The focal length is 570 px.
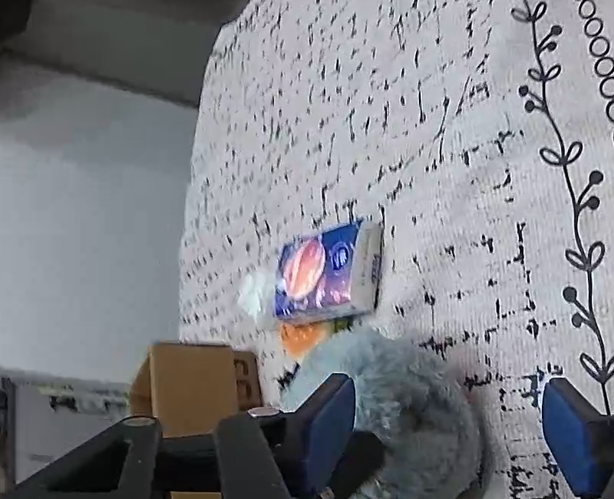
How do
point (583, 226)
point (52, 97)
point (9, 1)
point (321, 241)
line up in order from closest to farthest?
point (583, 226) → point (321, 241) → point (9, 1) → point (52, 97)

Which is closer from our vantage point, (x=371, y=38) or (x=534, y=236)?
(x=534, y=236)

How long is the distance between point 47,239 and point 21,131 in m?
0.35

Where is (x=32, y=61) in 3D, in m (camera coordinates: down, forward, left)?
(-0.587, 1.649, 0.927)

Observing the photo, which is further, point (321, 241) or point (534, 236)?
point (321, 241)

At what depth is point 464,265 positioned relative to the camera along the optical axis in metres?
0.26

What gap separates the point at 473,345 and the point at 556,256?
0.06 meters

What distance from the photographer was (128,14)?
1.47 m

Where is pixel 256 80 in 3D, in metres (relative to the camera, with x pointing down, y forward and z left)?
(-0.190, 0.634, 0.063)

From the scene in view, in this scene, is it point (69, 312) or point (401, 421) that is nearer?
point (401, 421)

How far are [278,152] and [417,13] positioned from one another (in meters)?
0.22

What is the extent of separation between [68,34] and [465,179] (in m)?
1.62

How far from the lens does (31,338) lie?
58.60 inches

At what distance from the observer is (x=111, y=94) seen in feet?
5.84

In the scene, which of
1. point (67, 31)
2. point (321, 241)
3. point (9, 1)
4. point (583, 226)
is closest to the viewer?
point (583, 226)

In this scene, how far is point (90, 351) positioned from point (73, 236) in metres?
0.33

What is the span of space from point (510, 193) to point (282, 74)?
373mm

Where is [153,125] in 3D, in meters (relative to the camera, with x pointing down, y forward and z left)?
(-0.400, 1.830, 0.520)

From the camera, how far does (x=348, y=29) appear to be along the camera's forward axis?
44.5 centimetres

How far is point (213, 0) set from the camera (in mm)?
898

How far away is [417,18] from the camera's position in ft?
1.09

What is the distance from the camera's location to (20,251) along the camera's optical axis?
1528 millimetres

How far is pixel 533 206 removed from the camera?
0.23 m
